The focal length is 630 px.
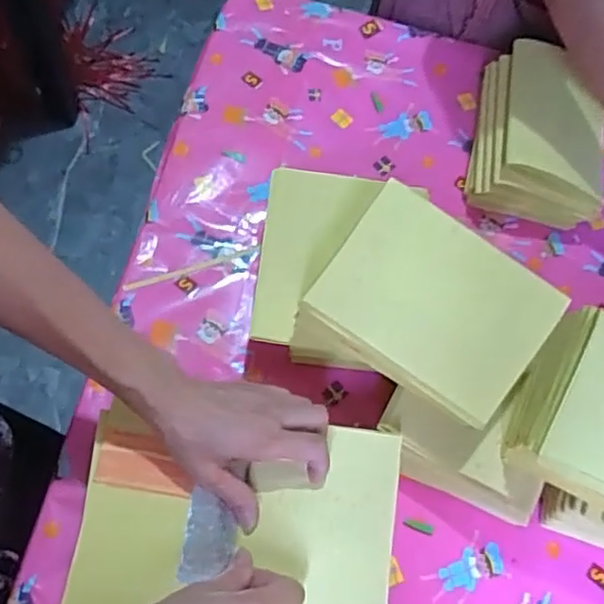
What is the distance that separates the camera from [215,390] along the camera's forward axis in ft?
1.556

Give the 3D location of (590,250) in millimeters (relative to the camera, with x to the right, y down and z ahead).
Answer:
(303, -54, 673)

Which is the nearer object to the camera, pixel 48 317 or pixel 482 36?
pixel 48 317

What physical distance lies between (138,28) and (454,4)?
1.112 meters

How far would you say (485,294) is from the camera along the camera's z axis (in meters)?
0.465

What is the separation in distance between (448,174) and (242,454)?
1.278ft

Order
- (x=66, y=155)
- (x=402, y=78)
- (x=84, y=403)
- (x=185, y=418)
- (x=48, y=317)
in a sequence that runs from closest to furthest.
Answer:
(x=48, y=317) → (x=185, y=418) → (x=84, y=403) → (x=402, y=78) → (x=66, y=155)

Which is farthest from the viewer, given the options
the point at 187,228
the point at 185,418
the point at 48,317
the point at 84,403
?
the point at 187,228

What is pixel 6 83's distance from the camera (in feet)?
4.680

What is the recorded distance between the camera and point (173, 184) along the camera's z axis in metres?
0.635

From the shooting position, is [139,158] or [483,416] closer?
[483,416]

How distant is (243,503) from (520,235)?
0.404 m

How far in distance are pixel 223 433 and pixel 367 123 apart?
39.3cm

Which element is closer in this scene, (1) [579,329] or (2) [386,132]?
(1) [579,329]

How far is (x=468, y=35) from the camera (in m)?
0.747

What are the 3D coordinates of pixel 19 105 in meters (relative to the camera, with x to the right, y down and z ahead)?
(-0.651, -0.453, 1.445)

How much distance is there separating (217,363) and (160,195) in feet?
0.591

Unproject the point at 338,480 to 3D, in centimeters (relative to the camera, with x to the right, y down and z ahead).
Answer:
(2.9, 14.0, 49.8)

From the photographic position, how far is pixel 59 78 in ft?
4.717

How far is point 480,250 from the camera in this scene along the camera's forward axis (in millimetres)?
465

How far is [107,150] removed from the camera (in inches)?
59.20

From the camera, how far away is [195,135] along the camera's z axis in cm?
65.9

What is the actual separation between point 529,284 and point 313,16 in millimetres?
441
